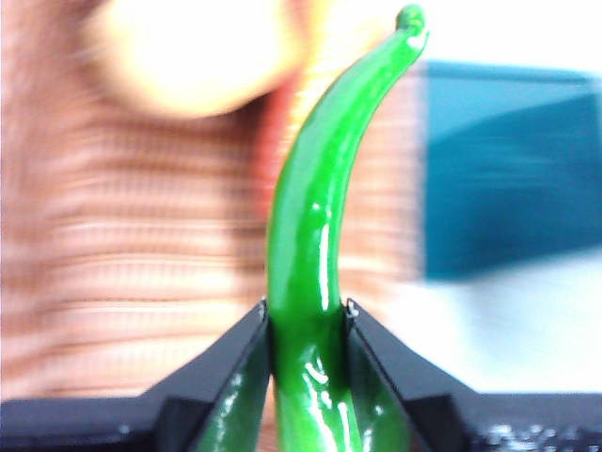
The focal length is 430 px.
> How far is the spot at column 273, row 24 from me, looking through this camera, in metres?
Looks like 0.224 m.
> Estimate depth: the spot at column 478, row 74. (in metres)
0.351 m, roughly.
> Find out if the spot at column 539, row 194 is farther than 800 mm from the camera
no
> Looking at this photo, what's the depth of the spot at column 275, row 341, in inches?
4.9 in or so.
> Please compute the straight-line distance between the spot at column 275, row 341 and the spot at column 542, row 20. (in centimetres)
My estimate is 41.2 cm.
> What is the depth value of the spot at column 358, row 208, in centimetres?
Around 28.3 cm.
